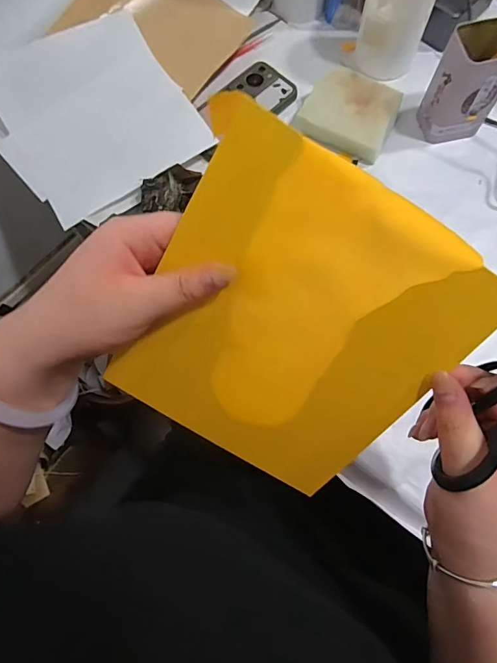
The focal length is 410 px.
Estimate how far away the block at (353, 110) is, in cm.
53.1
